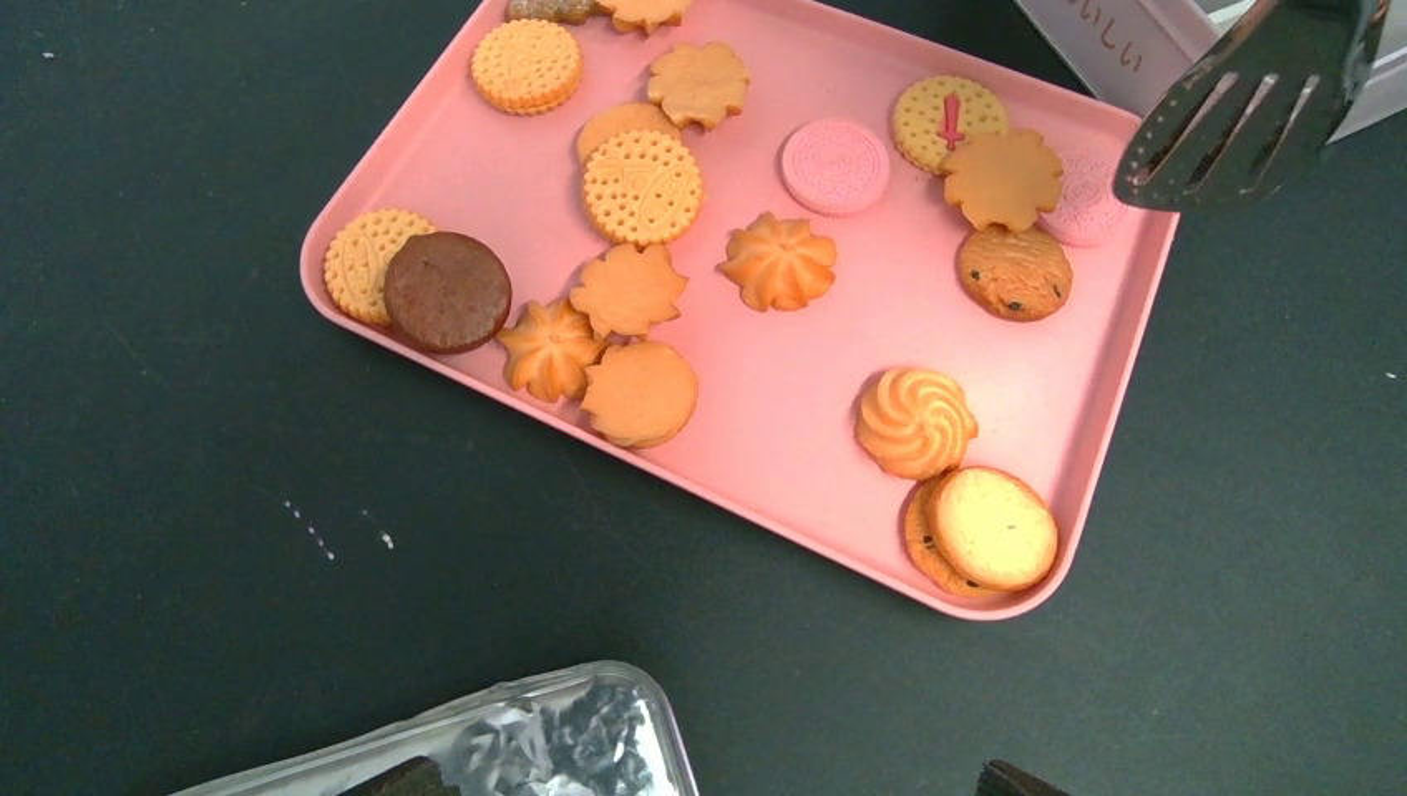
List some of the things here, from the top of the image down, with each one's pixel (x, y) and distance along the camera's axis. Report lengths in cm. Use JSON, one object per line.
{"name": "round yellow cookie", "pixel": [523, 67], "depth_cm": 30.6}
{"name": "flower-shaped cookie", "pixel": [704, 85], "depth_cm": 29.8}
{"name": "round yellow cookie", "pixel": [933, 116], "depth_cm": 29.7}
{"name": "pink round cookie", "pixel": [833, 166], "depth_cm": 29.2}
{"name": "flower-shaped cookie", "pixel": [1012, 178], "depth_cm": 28.2}
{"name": "swirl cookie", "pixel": [644, 188], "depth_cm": 28.0}
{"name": "pink round cookie", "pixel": [1087, 209], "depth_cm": 28.5}
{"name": "round yellow cookie", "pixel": [357, 257], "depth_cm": 27.5}
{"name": "flower-shaped cookie", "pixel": [774, 262], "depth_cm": 27.3}
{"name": "chocolate cookie", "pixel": [1026, 276], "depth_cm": 27.1}
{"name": "flower-shaped cookie", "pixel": [626, 291], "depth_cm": 26.5}
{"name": "chocolate cookie", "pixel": [445, 292], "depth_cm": 25.7}
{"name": "flower-shaped cookie", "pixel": [550, 349], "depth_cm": 26.1}
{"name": "swirl cookie", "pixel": [639, 395], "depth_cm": 25.1}
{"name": "swirl cookie", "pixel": [916, 423], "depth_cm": 24.8}
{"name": "pink tray", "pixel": [769, 441], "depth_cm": 26.0}
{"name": "swirl cookie", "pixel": [988, 524], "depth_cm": 23.5}
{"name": "swirl cookie", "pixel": [923, 551], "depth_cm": 24.3}

